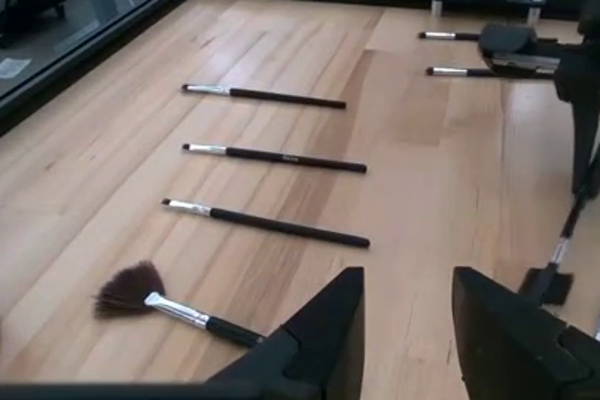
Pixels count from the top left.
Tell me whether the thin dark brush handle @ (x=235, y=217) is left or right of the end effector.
Left
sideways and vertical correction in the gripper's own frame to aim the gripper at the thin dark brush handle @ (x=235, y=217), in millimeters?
93 mm left / 54 mm down
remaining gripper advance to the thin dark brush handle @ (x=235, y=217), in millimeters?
Roughly 185 mm
